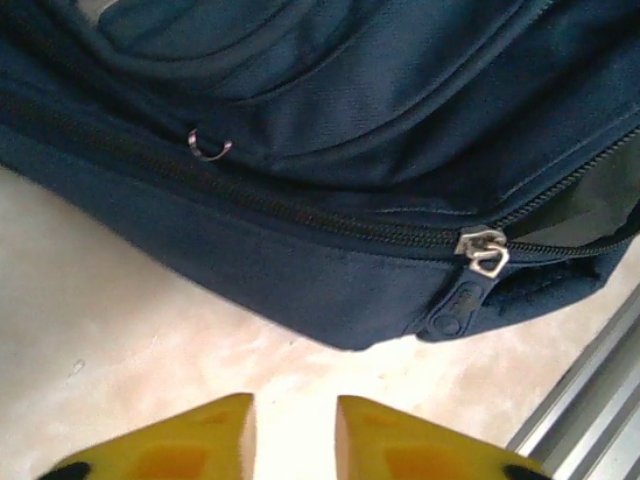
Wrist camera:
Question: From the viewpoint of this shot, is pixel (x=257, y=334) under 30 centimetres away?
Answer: Yes

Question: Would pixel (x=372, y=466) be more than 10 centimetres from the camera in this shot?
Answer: No

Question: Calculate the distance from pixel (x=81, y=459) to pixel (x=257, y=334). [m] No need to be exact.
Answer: 0.15 metres

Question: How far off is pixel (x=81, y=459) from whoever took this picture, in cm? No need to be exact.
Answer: 6 centimetres

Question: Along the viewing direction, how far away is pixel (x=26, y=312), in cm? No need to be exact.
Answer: 18 centimetres

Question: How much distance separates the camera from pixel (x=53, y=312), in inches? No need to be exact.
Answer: 7 inches

